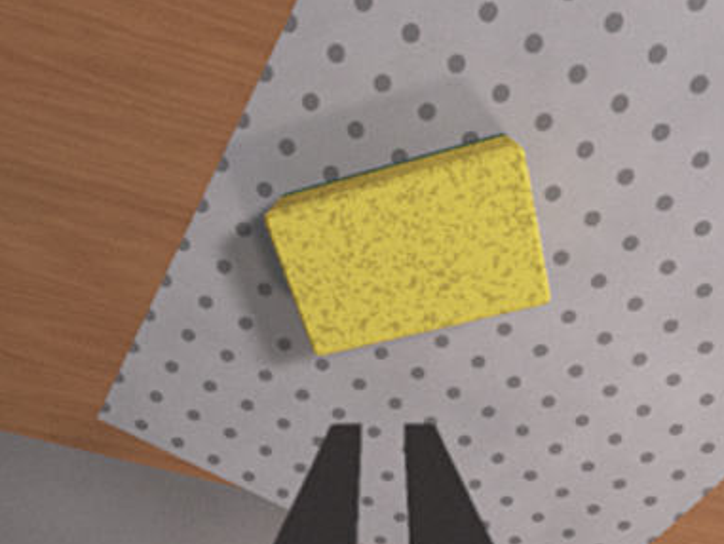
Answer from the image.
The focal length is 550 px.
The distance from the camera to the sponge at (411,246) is 22.1 centimeters.
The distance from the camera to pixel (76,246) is 27.0 centimeters.
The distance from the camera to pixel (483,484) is 30.7 centimeters.
